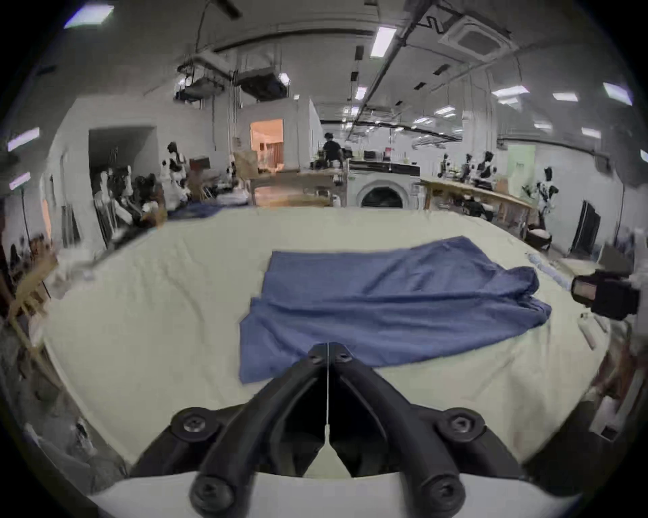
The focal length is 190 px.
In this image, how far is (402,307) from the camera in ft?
1.005

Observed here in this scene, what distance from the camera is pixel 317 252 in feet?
1.653

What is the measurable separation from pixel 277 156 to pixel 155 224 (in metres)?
4.667

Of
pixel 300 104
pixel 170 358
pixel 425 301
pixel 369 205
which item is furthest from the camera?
pixel 300 104

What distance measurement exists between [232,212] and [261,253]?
0.580 meters

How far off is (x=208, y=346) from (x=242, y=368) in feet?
0.221

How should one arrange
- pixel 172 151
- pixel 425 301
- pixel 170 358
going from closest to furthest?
pixel 170 358 → pixel 425 301 → pixel 172 151

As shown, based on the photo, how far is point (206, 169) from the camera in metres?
4.320

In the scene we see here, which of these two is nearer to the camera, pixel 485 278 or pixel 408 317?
pixel 408 317

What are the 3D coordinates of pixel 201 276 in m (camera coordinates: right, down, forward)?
(-0.280, 0.038, 0.380)

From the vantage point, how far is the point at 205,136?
419.5cm

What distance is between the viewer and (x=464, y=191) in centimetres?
127.6

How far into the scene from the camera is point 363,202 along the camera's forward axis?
4.742ft

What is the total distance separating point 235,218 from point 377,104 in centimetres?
800.9

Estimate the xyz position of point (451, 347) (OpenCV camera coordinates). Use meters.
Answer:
(0.189, 0.130, 0.226)

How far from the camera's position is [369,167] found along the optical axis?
129.6 centimetres

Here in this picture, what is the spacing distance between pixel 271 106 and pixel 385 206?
5842 mm

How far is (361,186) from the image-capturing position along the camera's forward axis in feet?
4.499

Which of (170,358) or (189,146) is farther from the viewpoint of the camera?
(189,146)

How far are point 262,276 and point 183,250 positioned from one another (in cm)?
33.5

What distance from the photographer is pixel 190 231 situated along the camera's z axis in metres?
0.654

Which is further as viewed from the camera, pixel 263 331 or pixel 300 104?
pixel 300 104

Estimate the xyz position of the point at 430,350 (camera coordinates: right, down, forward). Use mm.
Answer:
(150, 128, 226)
